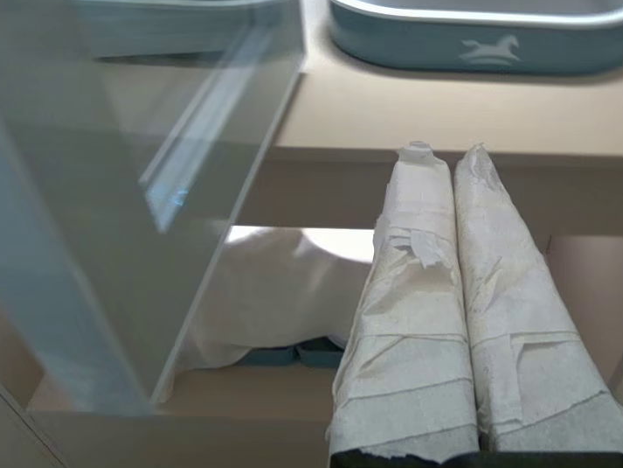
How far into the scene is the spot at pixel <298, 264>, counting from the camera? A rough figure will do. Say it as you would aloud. Seventy-five centimetres.
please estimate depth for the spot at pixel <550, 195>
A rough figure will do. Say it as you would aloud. Forty-seven centimetres.
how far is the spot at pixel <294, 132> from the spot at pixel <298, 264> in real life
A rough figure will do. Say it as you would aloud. Twenty-nine centimetres.
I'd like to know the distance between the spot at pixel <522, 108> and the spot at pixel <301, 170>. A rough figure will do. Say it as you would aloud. Twenty centimetres.
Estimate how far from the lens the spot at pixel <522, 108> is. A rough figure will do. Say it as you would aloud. Forty-nine centimetres.
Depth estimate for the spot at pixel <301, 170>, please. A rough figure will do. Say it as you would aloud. Forty-nine centimetres.
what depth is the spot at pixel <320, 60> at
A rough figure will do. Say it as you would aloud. Fifty-seven centimetres.
